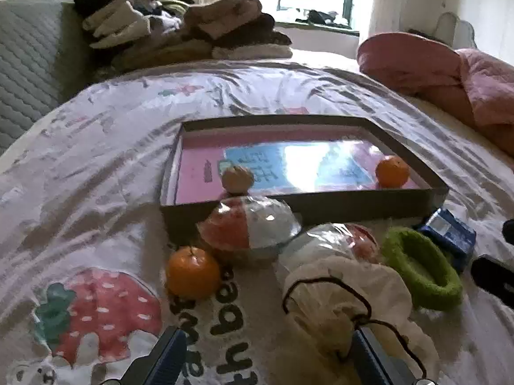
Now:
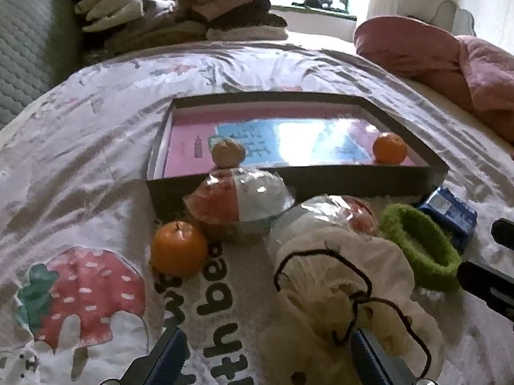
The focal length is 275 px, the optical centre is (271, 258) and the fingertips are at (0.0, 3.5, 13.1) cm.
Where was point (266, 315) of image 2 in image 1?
[275, 335]
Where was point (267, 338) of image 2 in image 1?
[276, 356]
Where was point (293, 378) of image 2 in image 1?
out of view
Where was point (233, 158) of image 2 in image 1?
[242, 185]
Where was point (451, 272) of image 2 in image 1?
[449, 292]
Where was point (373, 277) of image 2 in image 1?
[373, 301]
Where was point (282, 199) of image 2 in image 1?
[289, 226]
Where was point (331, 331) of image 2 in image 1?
[334, 350]
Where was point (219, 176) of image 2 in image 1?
[229, 205]
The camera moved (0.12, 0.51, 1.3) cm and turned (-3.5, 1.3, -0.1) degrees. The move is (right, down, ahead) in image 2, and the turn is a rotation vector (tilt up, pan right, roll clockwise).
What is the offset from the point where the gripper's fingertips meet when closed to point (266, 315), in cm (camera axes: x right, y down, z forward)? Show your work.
In image 1: (275, 335)
Lens distortion: small
Corrected for the turn = (275, 335) rotated by (3.5, -1.3, 0.1) degrees = (269, 317)
Disparity in x = 269 - 266 = 3 px, too small to triangulate
Estimated depth ≈ 16.4 cm
Right of the camera = (x - centre x) · depth / focal length = (266 - 271) · 16.4 / 275 = -0.3 cm
Down from the camera = (y - centre y) · depth / focal length = (315 - 258) · 16.4 / 275 = 3.4 cm
Offset = (right, down, depth) - fingertips = (-0.3, 3.4, 16.4) - (0.0, 3.5, 13.1) = (-0.3, -0.1, 3.3) cm
Between the fingers? no
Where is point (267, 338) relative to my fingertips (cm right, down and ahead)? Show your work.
In image 1: (276, 356)
Lens distortion: small
Corrected for the turn = (276, 356) rotated by (3.5, -1.3, 0.1) degrees = (270, 337)
Disparity in x = 270 - 267 = 3 px, too small to triangulate
Estimated depth ≈ 12.6 cm
Right of the camera = (x - centre x) · depth / focal length = (267 - 271) · 12.6 / 275 = -0.2 cm
Down from the camera = (y - centre y) · depth / focal length = (338 - 258) · 12.6 / 275 = 3.7 cm
Offset = (right, down, depth) - fingertips = (-0.2, 3.7, 12.6) - (0.0, 3.5, 13.1) = (-0.2, 0.2, -0.5) cm
Between the fingers? yes
